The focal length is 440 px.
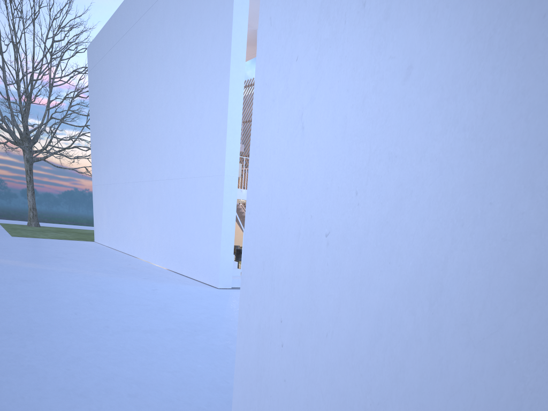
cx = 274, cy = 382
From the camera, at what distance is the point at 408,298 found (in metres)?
0.80

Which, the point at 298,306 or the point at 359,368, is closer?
the point at 359,368

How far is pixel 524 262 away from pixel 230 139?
5509mm

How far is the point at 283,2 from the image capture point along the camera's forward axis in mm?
1009

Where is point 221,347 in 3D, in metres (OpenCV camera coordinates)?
(-0.38, -0.25, 3.18)

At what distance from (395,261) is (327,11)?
55 centimetres

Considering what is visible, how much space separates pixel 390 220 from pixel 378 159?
0.12 meters

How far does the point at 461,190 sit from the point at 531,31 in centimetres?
20

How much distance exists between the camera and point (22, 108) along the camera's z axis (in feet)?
48.7

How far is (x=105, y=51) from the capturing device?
912cm

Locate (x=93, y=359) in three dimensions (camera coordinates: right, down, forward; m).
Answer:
(-1.09, -0.14, 2.66)

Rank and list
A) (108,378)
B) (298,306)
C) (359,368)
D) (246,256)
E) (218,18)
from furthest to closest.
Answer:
(218,18)
(108,378)
(246,256)
(298,306)
(359,368)

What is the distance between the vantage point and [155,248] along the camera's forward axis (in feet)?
25.6

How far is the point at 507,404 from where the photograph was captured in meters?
0.66

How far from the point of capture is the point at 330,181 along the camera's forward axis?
0.94 meters

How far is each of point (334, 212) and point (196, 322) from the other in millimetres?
3026

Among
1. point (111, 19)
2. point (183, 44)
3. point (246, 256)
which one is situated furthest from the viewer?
point (111, 19)

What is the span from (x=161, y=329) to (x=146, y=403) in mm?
1498

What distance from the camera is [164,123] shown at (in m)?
6.85

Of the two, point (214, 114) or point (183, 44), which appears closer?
point (214, 114)

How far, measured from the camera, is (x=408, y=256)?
0.79 meters

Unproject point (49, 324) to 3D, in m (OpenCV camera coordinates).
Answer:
(-1.70, -0.44, 3.34)

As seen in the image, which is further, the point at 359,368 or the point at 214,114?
the point at 214,114
